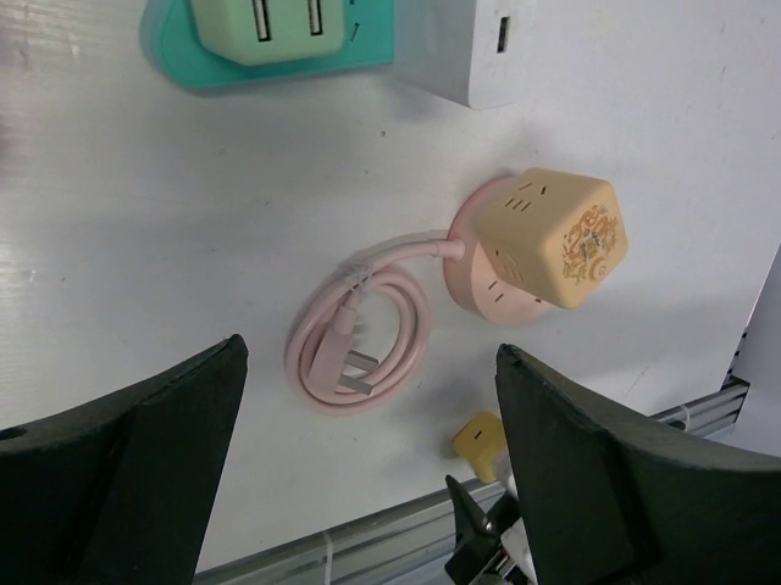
- If both were identical tools, which would look smaller to this wrist camera, the yellow plug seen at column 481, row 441 or the beige cube socket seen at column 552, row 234?
= the yellow plug
- Using screen coordinates where y increases downward, is the dy needed to move a cursor from the teal socket block seen at column 172, row 45 to the beige cube socket negative or positive?
= positive
- In the camera's image, would moving the beige cube socket straight to the left head it toward the teal socket block seen at column 172, row 45?
= yes
- If you packed items into a bag while scanning the picture left to right, would the teal socket block seen at column 172, row 45 go in after the beige cube socket?
= no
- Which way, left or right, would I slide the gripper in a photo edit to move it away from the yellow plug?
= left
- Treated as a south-up map, would the beige cube socket lie to the south of the teal socket block seen at column 172, row 45?
= no
